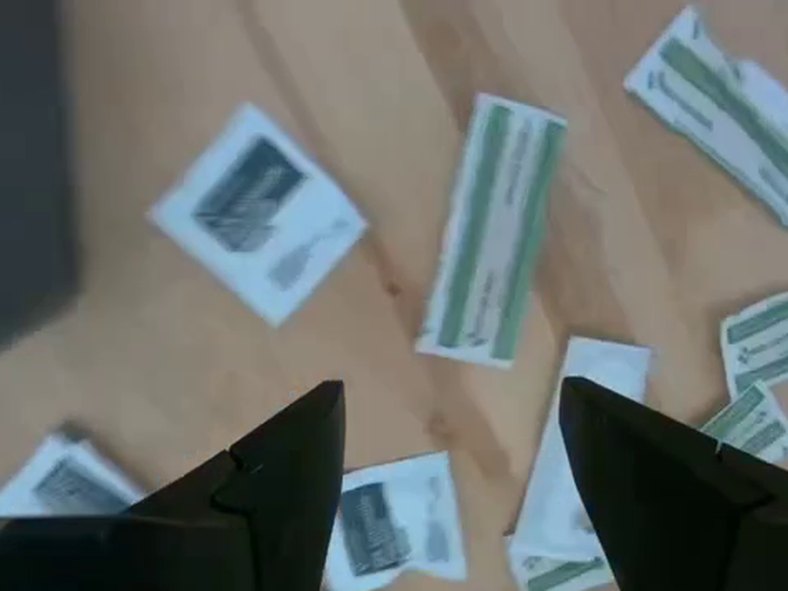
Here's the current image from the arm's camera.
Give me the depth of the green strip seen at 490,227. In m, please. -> around 0.186 m
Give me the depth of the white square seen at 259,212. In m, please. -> around 0.181 m
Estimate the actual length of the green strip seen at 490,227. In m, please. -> around 0.091 m
